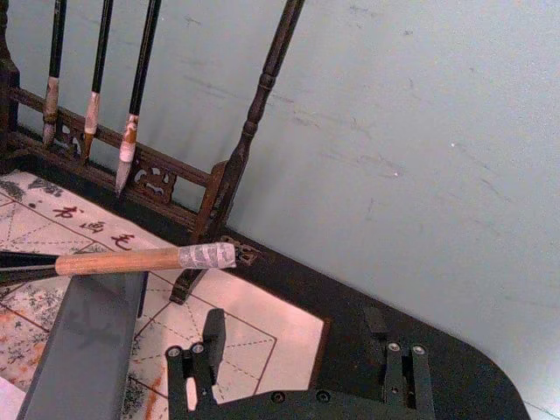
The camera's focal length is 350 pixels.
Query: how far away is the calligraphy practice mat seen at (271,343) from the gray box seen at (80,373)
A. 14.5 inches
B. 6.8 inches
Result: B.
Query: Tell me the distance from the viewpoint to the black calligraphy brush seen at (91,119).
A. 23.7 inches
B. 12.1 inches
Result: B.
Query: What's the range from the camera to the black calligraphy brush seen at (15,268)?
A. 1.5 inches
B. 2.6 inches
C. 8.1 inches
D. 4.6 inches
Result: C.
